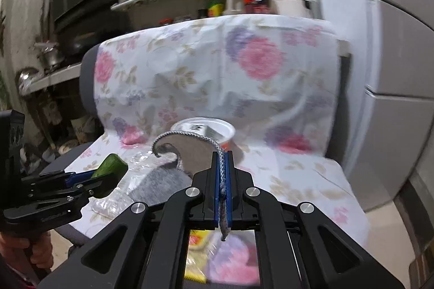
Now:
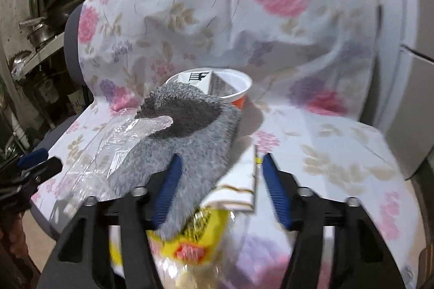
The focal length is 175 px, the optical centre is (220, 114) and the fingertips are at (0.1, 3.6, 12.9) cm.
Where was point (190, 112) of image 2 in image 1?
[191, 151]
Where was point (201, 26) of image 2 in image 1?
[199, 86]
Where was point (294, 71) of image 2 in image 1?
[268, 121]
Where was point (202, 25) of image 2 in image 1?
[200, 85]
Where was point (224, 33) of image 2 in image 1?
[216, 92]
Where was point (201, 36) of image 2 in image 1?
[199, 94]
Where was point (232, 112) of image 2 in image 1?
[221, 152]
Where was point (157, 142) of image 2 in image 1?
[166, 171]
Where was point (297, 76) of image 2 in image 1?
[271, 125]
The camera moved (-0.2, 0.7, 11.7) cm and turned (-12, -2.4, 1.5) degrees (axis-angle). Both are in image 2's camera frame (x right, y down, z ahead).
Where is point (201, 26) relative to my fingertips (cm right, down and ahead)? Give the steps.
Same point in image 1: (199, 86)
Lens distortion: too large to triangulate
Depth by eye ≈ 30.0 cm
Right of the camera ≈ -3.7 cm
Down from the camera ≈ -16.5 cm
Offset = (right, down, depth) - fingertips = (-3.7, -16.5, 30.0) - (0.1, 3.6, 12.9) = (-3.8, -20.1, 17.1) cm
If I closed now, would that point be between the fingertips? no
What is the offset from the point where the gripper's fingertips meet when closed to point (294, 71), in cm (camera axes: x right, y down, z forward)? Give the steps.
Same point in image 1: (268, 121)
Lens distortion: too large to triangulate
Depth by eye ≈ 31.4 cm
Right of the camera ≈ 14.3 cm
Down from the camera ≈ -8.3 cm
Offset = (right, down, depth) - fingertips = (14.3, -8.3, 31.4) - (0.1, 3.6, 12.9) = (14.2, -11.9, 18.5) cm
If I closed now, would that point be between the fingertips? no
